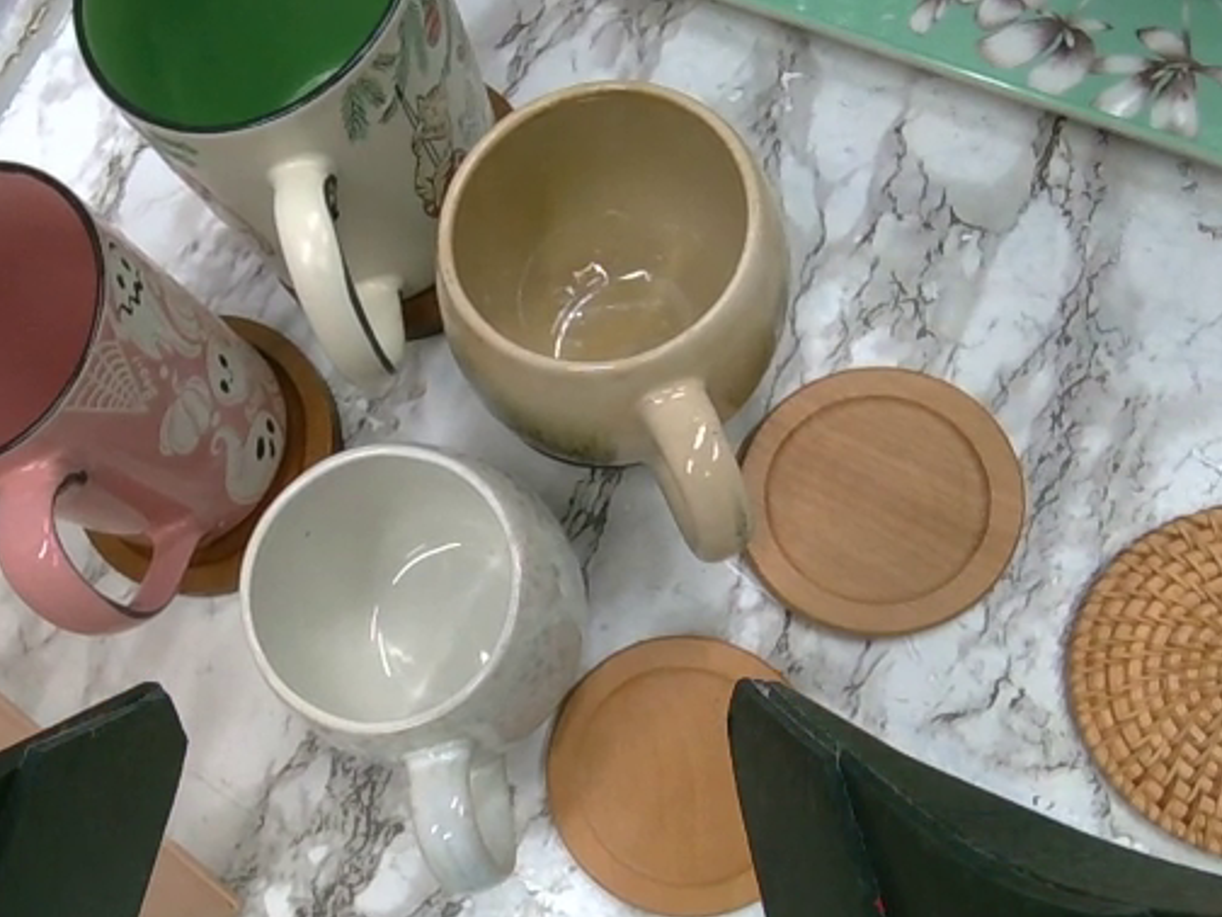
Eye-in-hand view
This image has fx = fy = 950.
the tan cup how wide
Use centimeters. Leave out the unit. Answer: 9.3
How far is the tan cup from where the picture was taken in centimeters? Leave out the unit. Answer: 32.4
The green mug at (321, 112) or the cream mug at (410, 585), which one's closer? Answer: green mug
